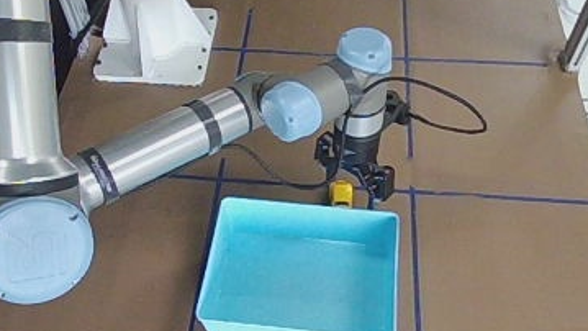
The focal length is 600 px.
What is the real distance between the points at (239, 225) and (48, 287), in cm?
56.6
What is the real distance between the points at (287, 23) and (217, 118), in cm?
76.3
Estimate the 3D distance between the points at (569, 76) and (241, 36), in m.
0.791
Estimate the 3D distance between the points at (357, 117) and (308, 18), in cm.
76.6
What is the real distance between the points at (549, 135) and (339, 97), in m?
0.716
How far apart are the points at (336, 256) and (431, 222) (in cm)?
20.7
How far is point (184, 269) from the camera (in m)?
1.136
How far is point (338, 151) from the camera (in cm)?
95.7
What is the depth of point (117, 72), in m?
1.415
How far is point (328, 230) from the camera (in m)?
1.164
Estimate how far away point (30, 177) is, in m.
0.599
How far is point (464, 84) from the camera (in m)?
1.417
